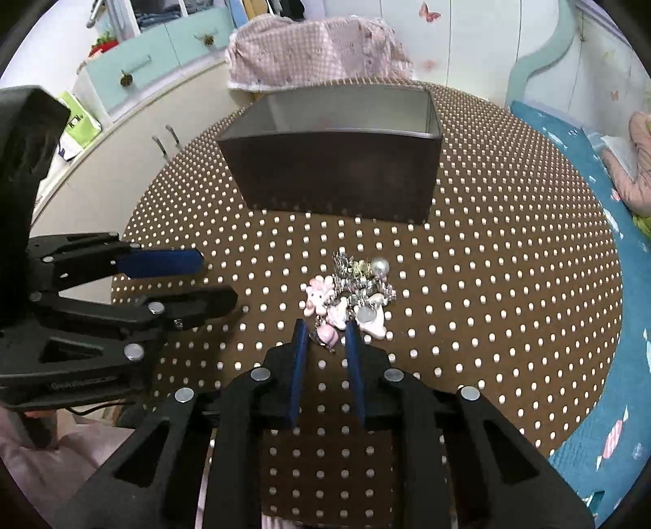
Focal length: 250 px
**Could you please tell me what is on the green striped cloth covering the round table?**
The cloth is brown with white dots, not green striped.

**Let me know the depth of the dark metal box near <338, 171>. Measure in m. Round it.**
0.14 m

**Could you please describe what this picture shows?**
Black gripper jaws with blue pads reach toward a small cluster of pink and silver trinkets beside an open rectangular container on a round table with a dotted cover.

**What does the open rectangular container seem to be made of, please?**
It seems to be made of dark metal.

